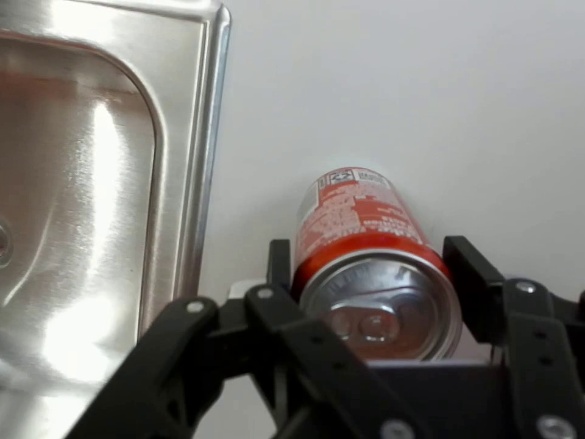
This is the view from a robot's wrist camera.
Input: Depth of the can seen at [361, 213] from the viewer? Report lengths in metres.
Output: 0.164 metres.
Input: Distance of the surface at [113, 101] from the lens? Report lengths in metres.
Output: 0.252 metres.
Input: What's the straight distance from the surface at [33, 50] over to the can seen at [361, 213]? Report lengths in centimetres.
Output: 21.1 centimetres.
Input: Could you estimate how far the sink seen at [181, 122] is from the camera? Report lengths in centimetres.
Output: 24.3 centimetres.
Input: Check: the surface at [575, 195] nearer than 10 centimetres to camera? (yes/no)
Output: No.
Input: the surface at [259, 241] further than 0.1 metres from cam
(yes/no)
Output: Yes.
